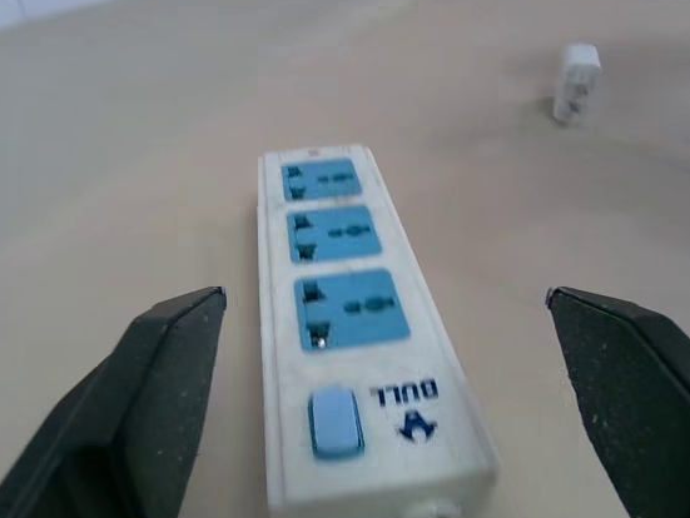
What's the camera depth reading for the point at (343, 175), in cm? Answer: 21.0 cm
Next, the distance between the point at (457, 149) and the point at (343, 300). Answer in cm. Answer: 16.7 cm
Which object, the point at (388, 483) or the point at (132, 372), has more distance to the camera? Answer: the point at (388, 483)
